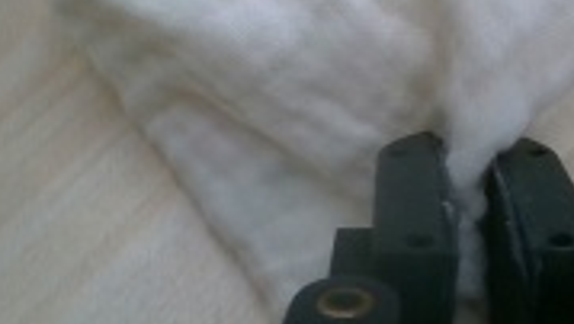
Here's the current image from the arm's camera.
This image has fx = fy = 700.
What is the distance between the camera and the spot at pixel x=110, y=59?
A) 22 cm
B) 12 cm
B
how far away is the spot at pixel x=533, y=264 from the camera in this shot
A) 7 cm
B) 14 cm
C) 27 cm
A
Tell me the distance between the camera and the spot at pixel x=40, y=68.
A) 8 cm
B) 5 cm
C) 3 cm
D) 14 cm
D
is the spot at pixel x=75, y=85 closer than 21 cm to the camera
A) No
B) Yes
B
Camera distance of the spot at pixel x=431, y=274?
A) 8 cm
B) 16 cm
A
